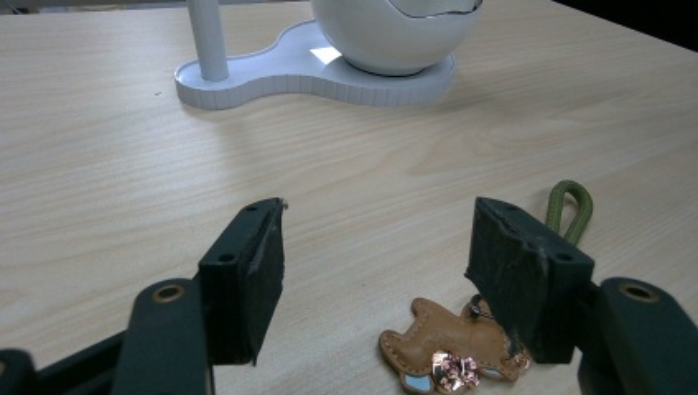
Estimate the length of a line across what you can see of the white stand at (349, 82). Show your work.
Real size ≈ 18.4 cm
Endpoints: (198, 52), (434, 99)
Size in pixels = sqrt((434 - 198)^2 + (99 - 52)^2) = 241 px
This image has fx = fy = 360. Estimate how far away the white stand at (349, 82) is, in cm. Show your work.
Distance from the camera = focal length * real size / size in pixels = 360 * 18.4 / 241 = 27.5 cm
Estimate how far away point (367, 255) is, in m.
0.173
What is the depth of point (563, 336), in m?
0.070
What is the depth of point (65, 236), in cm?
16.5
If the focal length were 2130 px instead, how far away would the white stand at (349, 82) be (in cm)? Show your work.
Distance from the camera = focal length * real size / size in pixels = 2130 * 18.4 / 241 = 162.6 cm
